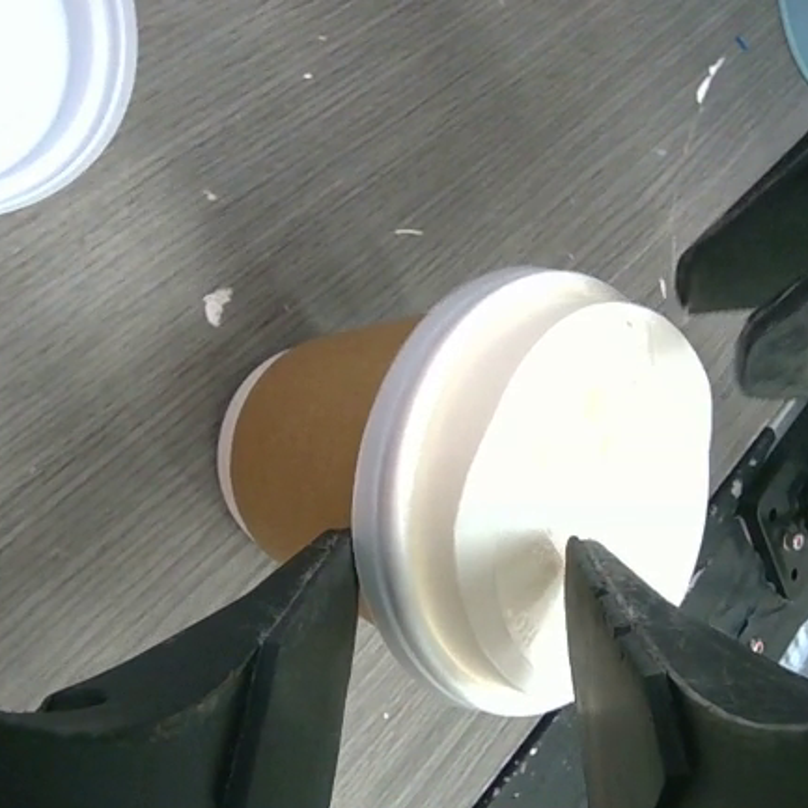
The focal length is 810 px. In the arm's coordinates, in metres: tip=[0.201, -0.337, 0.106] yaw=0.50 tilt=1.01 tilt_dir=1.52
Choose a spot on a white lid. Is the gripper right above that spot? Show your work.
White lid: pixel (534, 439)
Spot straight below the gripper: (458, 549)
Gap right in the image ≈ 0.004 m
Gap up in the image ≈ 0.020 m
Image right, in the arm's axes = (cos(yaw), sin(yaw)) = (cos(0.50), sin(0.50)) = (0.878, 0.479)
Image up, in the arm's axes = (-sin(yaw), cos(yaw)) = (-0.479, 0.878)
Move = gap right × image right + gap up × image up = 0.004 × (0.878, 0.479) + 0.020 × (-0.479, 0.878) = (-0.006, 0.019) m
Target = tip + move = (0.201, -0.337) + (-0.006, 0.019) = (0.195, -0.318) m
Distance to move = √((-0.006)² + 0.019²) = 0.01992 m
Lined up (within 0.02 m)? 0.01992 < 0.02, so yes
